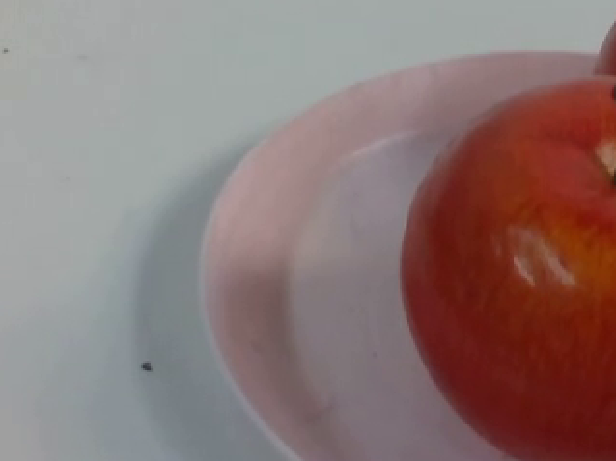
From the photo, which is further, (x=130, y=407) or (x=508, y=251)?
(x=130, y=407)

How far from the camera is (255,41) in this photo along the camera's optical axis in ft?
1.271

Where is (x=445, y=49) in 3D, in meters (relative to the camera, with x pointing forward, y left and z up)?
(0.383, -0.045, 0.059)

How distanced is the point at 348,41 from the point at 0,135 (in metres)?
0.117

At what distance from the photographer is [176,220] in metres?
0.319

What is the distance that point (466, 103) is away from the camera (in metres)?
0.338

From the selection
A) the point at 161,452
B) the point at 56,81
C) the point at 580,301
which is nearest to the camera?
the point at 580,301

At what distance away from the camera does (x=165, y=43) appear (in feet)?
1.271

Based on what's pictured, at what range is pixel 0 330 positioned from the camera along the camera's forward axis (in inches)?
11.37

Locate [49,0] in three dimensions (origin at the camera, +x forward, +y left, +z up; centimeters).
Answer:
(41.0, 9.0, 8.0)

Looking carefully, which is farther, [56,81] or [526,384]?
[56,81]

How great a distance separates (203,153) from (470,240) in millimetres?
145

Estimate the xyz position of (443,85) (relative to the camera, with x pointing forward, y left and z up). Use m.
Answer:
(0.336, -0.039, 0.042)

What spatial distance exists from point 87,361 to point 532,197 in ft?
0.404

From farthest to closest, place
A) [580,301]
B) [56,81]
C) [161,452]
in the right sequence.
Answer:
[56,81], [161,452], [580,301]

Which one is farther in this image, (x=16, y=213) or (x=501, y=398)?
(x=16, y=213)

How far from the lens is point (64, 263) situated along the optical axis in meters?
0.307

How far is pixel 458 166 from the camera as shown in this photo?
0.223 m

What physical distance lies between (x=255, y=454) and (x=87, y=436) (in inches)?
1.52

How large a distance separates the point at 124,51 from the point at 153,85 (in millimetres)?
24

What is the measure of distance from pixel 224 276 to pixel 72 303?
0.042 meters

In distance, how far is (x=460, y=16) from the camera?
39.8cm

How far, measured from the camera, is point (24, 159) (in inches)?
13.45
